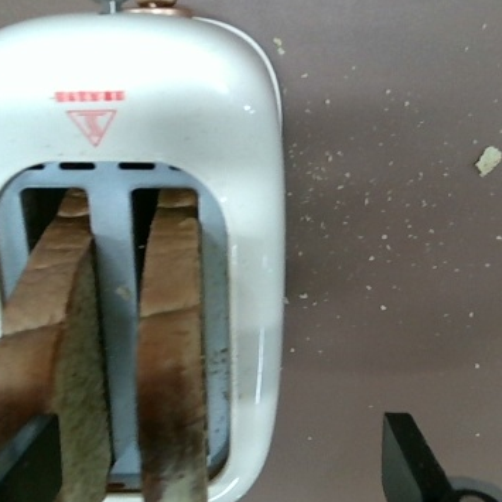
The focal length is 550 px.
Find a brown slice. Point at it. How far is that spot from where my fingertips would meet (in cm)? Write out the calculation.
Where the fingertips would meet: at (223, 425), depth ≈ 16.4 cm
Brown slice: at (170, 340), depth ≈ 15.2 cm
Forward = object depth − fingertip depth = 15.2 − 16.4 = -1.2 cm
Right of the fingertips ≈ -1.4 cm
Down from the fingertips ≈ -2.8 cm
Distance = √(forward² + right² + down²) = √((-1.2)² + (-1.4)² + (-2.8)²) = 3.4 cm
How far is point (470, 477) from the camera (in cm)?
44.2
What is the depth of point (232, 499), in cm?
24.8
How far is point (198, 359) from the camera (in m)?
0.152
